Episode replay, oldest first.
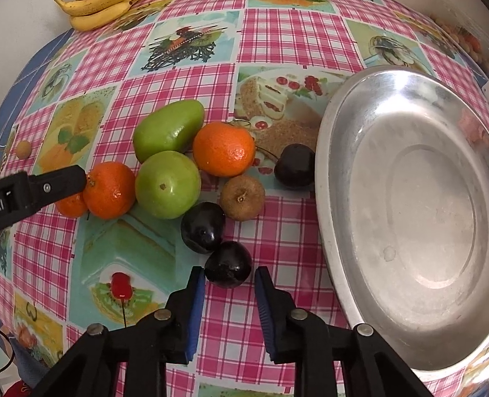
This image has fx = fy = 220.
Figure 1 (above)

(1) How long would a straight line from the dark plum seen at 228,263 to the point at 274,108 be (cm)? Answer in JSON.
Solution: {"result_cm": 11.9}
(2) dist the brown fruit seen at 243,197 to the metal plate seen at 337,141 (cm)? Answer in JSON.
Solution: {"result_cm": 6.6}
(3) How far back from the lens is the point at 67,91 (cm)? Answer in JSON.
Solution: {"result_cm": 21.1}
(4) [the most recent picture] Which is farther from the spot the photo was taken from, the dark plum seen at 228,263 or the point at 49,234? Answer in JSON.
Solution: {"result": "point at 49,234"}
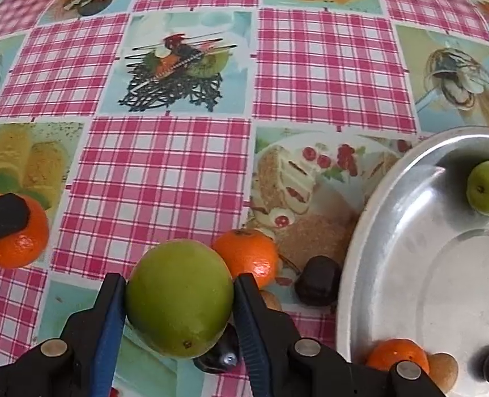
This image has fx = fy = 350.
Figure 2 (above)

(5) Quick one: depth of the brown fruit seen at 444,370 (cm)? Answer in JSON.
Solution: {"result_cm": 15.5}
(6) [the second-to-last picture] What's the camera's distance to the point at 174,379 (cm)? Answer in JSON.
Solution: {"result_cm": 10.9}
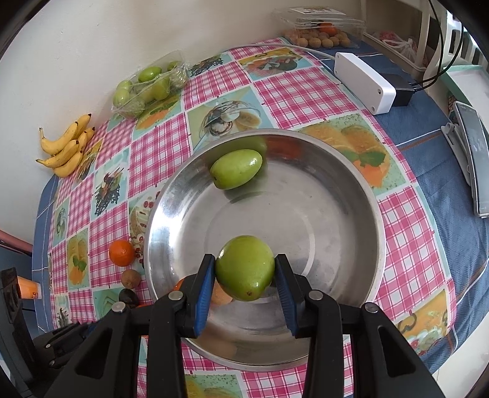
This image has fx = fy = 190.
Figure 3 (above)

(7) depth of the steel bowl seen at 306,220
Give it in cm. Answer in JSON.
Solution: {"result_cm": 18.5}
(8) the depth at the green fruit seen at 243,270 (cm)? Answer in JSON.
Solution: {"result_cm": 9.7}
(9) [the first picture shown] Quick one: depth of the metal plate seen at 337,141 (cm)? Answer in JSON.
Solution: {"result_cm": 12.1}
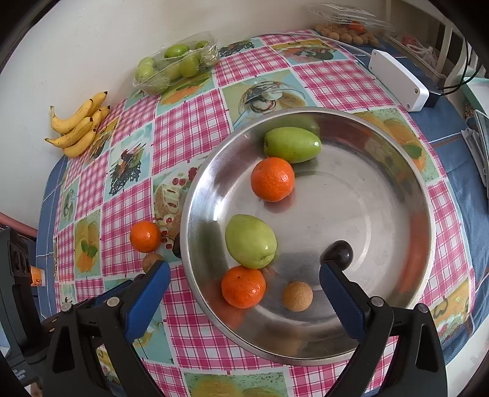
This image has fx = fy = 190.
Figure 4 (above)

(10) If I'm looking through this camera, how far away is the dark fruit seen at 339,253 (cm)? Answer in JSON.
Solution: {"result_cm": 13.2}
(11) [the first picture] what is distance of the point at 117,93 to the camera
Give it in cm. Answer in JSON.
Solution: {"result_cm": 18.9}
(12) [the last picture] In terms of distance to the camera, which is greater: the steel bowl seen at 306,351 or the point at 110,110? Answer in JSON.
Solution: {"result": "point at 110,110"}
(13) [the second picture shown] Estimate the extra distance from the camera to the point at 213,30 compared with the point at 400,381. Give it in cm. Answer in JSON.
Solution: {"result_cm": 20.9}
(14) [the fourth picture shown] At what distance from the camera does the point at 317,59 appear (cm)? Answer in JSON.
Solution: {"result_cm": 22.6}
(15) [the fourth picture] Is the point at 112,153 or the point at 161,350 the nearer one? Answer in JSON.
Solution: {"result": "point at 161,350"}
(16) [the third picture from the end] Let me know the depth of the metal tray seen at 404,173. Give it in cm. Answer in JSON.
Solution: {"result_cm": 18.7}
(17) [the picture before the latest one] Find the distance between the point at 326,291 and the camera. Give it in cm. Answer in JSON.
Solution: {"result_cm": 15.2}
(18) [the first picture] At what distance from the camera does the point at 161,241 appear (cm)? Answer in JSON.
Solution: {"result_cm": 14.0}
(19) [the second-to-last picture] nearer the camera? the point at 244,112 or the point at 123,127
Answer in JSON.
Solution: {"result": "point at 244,112"}
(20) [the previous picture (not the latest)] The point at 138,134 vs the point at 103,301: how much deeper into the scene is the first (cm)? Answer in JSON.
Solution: {"result_cm": 10.9}
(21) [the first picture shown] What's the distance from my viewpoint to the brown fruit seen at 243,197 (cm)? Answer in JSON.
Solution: {"result_cm": 11.9}
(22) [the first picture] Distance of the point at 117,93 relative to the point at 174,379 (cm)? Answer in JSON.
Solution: {"result_cm": 26.5}
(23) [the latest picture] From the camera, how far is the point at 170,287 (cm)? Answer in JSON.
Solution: {"result_cm": 18.6}
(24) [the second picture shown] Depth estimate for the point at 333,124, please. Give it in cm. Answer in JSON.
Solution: {"result_cm": 23.8}
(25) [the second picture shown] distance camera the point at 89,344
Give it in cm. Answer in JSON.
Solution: {"result_cm": 7.7}
